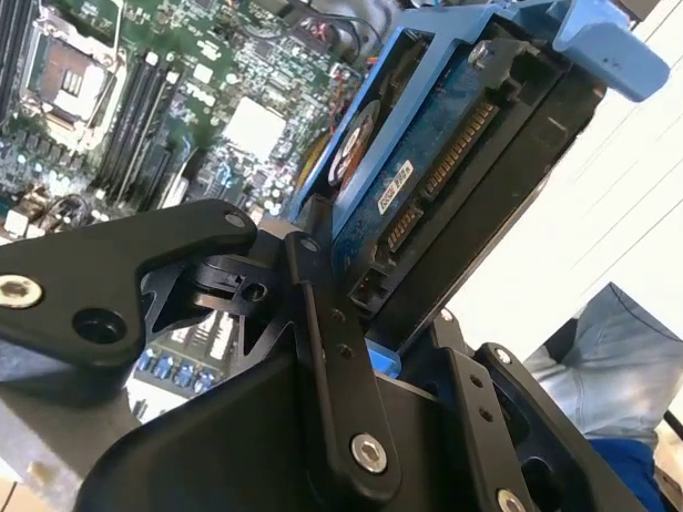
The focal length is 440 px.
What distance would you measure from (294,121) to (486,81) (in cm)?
33.5

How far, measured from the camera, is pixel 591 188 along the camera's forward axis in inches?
18.91

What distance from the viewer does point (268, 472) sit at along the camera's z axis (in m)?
0.064

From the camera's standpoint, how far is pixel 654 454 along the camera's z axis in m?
1.028

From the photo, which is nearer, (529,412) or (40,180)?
(529,412)

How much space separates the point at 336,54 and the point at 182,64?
13.7cm

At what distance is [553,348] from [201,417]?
3.663 ft

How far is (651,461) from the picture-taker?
3.180ft

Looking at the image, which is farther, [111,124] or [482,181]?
[111,124]

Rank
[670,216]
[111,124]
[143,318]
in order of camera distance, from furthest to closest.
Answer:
[670,216], [111,124], [143,318]

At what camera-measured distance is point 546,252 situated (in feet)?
1.712

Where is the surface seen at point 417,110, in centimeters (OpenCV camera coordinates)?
(2.2, -4.1, 12.4)

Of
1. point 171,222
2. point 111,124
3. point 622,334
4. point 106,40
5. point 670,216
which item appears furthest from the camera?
point 622,334

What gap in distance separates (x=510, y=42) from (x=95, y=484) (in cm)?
10.9

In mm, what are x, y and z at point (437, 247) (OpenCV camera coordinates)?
(24, -2, 109)

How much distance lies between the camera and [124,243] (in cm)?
8.4

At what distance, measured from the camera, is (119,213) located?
457mm

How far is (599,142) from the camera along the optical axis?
1.481 feet

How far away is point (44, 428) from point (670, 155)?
0.574 m

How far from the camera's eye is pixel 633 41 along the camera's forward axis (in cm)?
8.1

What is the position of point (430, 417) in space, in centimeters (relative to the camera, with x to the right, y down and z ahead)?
(1.8, 3.3, 9.0)

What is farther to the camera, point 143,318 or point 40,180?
point 40,180

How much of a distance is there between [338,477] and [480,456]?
30 millimetres
